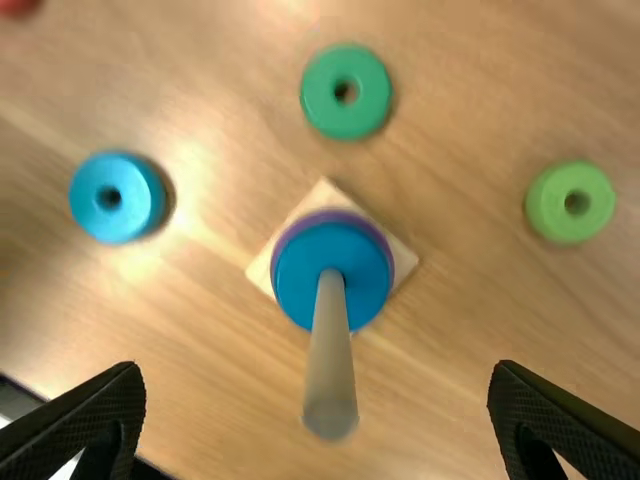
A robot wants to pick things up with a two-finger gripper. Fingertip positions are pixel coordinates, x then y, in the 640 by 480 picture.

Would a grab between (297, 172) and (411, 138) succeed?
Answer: No

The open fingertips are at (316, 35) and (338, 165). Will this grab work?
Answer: Yes

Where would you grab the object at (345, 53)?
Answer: [[286, 83], [402, 112]]

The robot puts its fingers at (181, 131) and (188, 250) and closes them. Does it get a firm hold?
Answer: No

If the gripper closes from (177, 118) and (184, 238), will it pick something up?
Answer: No

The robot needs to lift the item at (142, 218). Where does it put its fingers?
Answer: [[114, 137], [132, 254]]

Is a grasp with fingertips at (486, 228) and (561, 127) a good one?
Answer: No

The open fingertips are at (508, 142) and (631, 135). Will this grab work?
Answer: No

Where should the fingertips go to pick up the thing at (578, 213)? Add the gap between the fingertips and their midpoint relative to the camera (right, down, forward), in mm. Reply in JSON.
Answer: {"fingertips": [[551, 254], [570, 148]], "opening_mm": 72, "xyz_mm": [167, -27, 261]}

